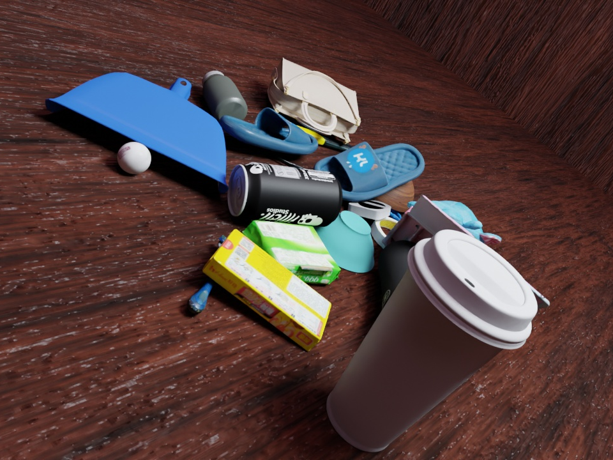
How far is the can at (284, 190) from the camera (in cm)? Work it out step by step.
Edge pixels: (227, 189), (342, 199)
Actual size parallel to the image plane ≈ 16.0 cm
Size in the image = √((342 - 227)² + (199 - 189)²) = 115 px
Focal length ≈ 590 px
Depth = focal length · actual size / size in the image = 590 · 16.0 / 115 = 82.1 cm
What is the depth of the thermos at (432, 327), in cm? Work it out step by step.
Edge pixels: (482, 243), (366, 451)
Actual size parallel to the image plane ≈ 23.4 cm
Size in the image = √((482 - 366)² + (451 - 243)²) = 238 px
Depth = focal length · actual size / size in the image = 590 · 23.4 / 238 = 58.0 cm
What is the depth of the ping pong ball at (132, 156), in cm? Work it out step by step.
Edge pixels: (117, 158), (151, 158)
Actual size parallel to the image plane ≈ 4.4 cm
Size in the image = 151 - 117 = 34 px
Depth = focal length · actual size / size in the image = 590 · 4.4 / 34 = 76.4 cm
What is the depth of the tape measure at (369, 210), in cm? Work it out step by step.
Edge pixels: (347, 205), (390, 213)
Actual size parallel to the image plane ≈ 7.5 cm
Size in the image = √((390 - 347)² + (213 - 205)²) = 44 px
Depth = focal length · actual size / size in the image = 590 · 7.5 / 44 = 100.6 cm
